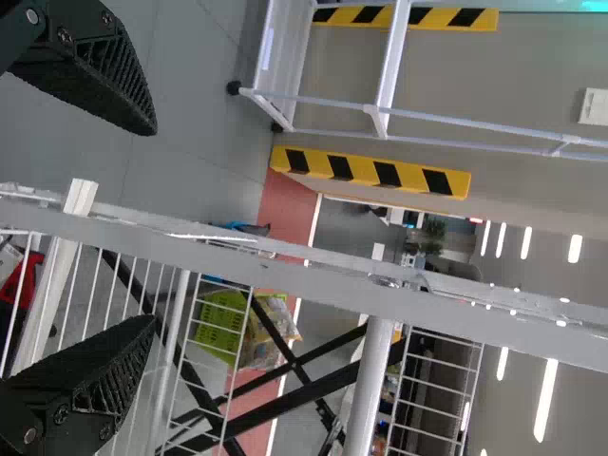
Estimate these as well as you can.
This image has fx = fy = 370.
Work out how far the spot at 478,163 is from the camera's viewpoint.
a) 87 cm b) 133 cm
b) 133 cm
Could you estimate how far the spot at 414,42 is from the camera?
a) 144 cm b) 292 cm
a) 144 cm
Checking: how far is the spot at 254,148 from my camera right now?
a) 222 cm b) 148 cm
b) 148 cm
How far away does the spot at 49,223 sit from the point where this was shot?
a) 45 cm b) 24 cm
b) 24 cm
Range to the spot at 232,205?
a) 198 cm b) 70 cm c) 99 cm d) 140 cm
d) 140 cm
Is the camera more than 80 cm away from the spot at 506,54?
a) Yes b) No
a) Yes
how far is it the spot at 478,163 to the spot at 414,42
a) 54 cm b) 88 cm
a) 54 cm
